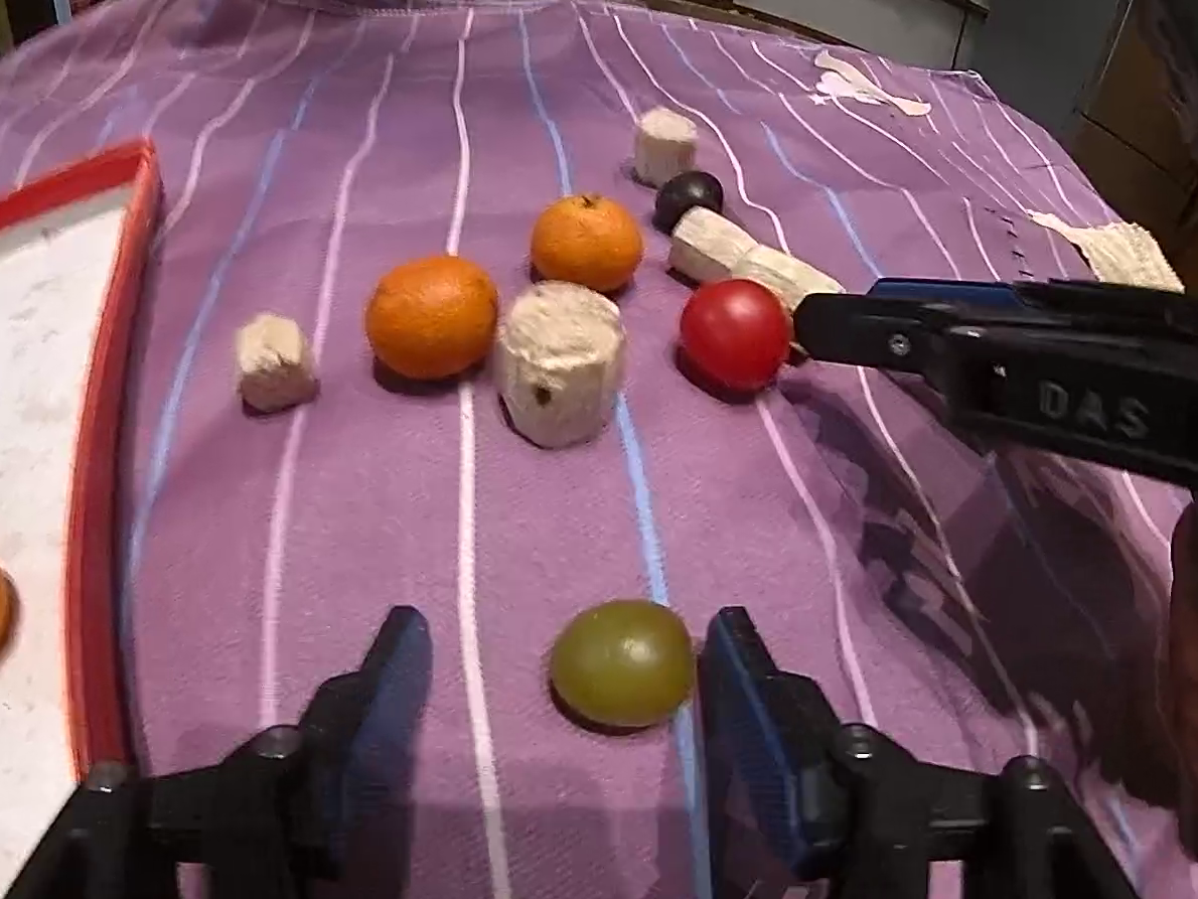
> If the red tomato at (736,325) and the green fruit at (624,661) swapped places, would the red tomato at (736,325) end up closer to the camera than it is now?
yes
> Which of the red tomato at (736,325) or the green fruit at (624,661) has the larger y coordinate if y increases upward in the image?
the red tomato
